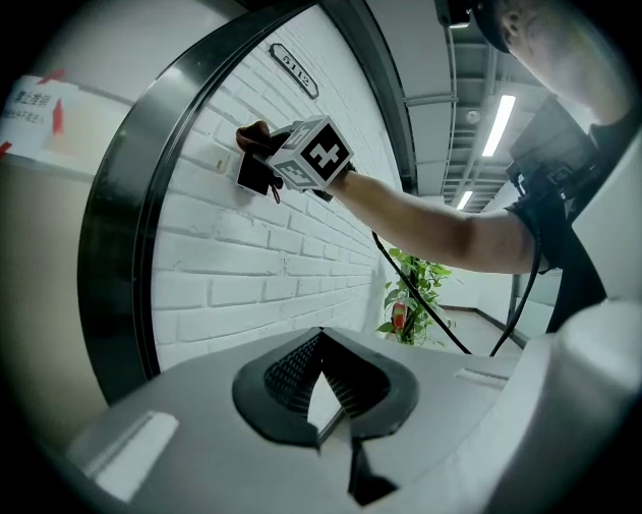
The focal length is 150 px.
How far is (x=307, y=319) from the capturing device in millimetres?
516

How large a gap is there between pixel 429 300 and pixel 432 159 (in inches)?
103.20

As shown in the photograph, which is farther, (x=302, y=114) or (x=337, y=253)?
(x=337, y=253)

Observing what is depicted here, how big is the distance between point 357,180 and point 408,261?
1.327 m

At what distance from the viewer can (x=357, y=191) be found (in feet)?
0.767

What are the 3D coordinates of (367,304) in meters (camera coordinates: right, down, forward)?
(0.372, 0.382, 1.165)

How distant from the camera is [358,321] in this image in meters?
1.011

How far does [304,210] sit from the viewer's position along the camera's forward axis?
466 millimetres

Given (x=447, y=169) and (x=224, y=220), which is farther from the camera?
(x=447, y=169)

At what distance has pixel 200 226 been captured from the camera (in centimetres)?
23.3

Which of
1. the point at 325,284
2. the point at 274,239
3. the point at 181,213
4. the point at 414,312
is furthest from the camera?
the point at 414,312

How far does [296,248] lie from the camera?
44.9 centimetres

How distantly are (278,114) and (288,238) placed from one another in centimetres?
36.5

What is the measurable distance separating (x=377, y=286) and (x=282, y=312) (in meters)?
1.204

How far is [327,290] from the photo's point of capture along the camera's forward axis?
24.21 inches

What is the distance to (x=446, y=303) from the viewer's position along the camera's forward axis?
3739 mm

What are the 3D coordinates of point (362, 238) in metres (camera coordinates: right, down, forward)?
(0.264, -0.116, 0.947)

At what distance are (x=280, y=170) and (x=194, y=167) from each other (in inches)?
6.78

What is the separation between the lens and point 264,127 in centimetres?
21.5

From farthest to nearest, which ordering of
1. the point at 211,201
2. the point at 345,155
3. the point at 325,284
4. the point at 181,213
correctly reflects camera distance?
1. the point at 325,284
2. the point at 211,201
3. the point at 181,213
4. the point at 345,155

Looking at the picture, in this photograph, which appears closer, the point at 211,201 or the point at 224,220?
the point at 211,201

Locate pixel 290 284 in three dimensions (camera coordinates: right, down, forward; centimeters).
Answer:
(-8.8, 8.0, 43.7)

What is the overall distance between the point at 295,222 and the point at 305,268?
0.490ft
